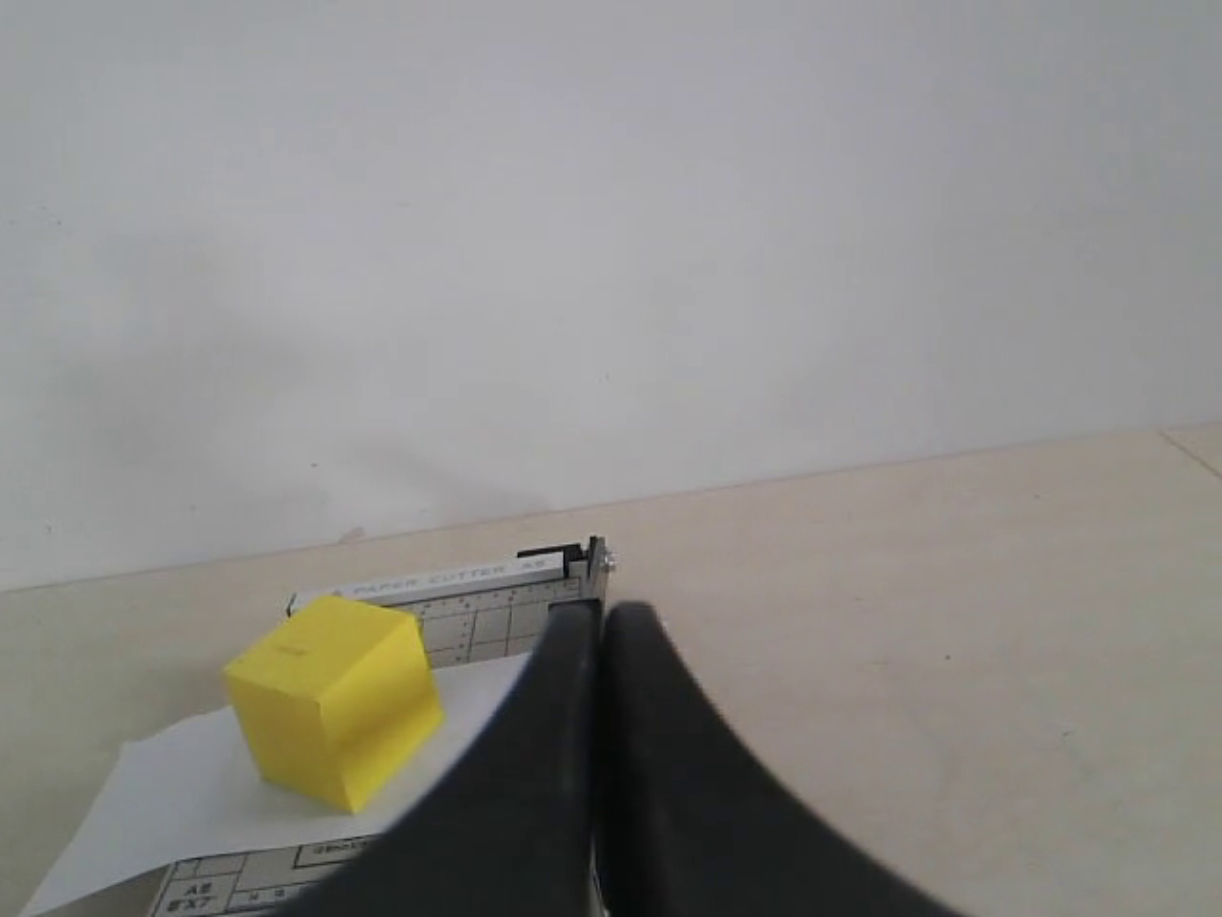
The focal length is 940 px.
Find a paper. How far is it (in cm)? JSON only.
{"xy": [184, 793], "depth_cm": 43.8}
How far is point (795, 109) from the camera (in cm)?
58.9
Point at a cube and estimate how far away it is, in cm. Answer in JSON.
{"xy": [333, 696], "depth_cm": 39.2}
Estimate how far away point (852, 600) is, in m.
0.548
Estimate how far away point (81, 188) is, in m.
0.618
